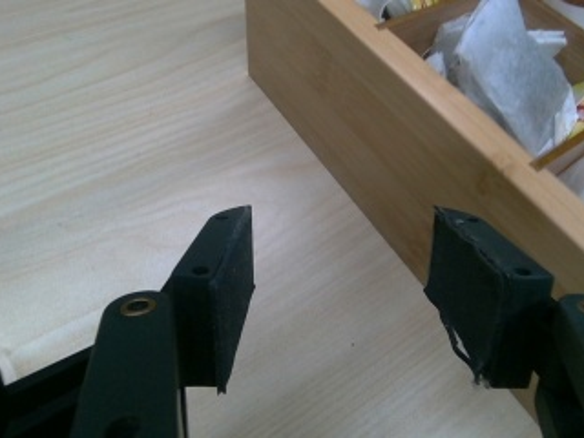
1. Can you measure the surface at x=278, y=35 to the surface at x=260, y=64?
Options: 7 centimetres | 3 centimetres
3 centimetres
2. For the surface at x=581, y=250 and the surface at x=278, y=35, whose distance to the camera is larger?
Options: the surface at x=581, y=250 | the surface at x=278, y=35
the surface at x=278, y=35
3. Of the surface at x=303, y=367 and the surface at x=260, y=64, which sits deeper in the scene?
Options: the surface at x=260, y=64 | the surface at x=303, y=367
the surface at x=260, y=64
4. Compute the depth of the surface at x=145, y=50 in camera coordinates.
Options: 12 centimetres | 47 centimetres | 24 centimetres | 6 centimetres
24 centimetres
5. Say the depth of the surface at x=278, y=347.
Options: 15 centimetres | 26 centimetres
15 centimetres
6. I want to know how far the surface at x=90, y=340 is from the camera.
Options: 9 centimetres | 15 centimetres
15 centimetres
7. Tell me the distance between the surface at x=581, y=250 and the surface at x=303, y=367.
Options: 6 centimetres | 18 centimetres | 10 centimetres
10 centimetres
